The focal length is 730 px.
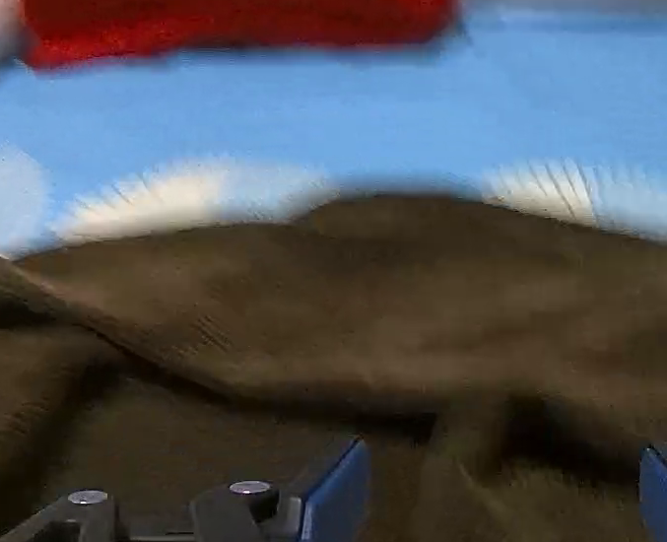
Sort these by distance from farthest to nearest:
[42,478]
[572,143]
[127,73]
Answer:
[127,73], [572,143], [42,478]

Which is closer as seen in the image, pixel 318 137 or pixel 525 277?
pixel 525 277

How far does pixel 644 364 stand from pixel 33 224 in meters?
0.507

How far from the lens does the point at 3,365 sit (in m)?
0.368

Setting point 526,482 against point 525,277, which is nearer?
point 526,482

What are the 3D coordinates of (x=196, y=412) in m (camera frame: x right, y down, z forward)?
(-0.074, 0.073, 0.383)

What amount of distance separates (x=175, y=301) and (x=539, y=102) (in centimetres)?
46.4

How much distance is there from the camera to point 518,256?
1.527 feet

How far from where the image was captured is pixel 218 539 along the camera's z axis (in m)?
0.086

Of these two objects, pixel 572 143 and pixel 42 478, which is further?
pixel 572 143

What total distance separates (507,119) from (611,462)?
45.0 cm

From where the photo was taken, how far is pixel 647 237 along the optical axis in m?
0.461

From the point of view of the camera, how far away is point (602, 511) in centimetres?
29.1

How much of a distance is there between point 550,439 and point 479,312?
133mm

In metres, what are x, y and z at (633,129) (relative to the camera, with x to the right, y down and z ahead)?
(0.280, -0.137, 0.652)

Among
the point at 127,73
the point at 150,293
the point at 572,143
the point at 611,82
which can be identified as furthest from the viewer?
the point at 127,73

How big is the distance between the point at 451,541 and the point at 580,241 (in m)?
0.276

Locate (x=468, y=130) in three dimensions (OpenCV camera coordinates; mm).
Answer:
(123, -132, 674)

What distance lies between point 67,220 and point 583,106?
503mm

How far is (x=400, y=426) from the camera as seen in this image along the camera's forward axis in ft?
1.165

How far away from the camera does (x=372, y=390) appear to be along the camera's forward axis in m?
0.347

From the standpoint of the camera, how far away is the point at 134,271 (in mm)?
426

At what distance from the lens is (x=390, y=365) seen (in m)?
0.365
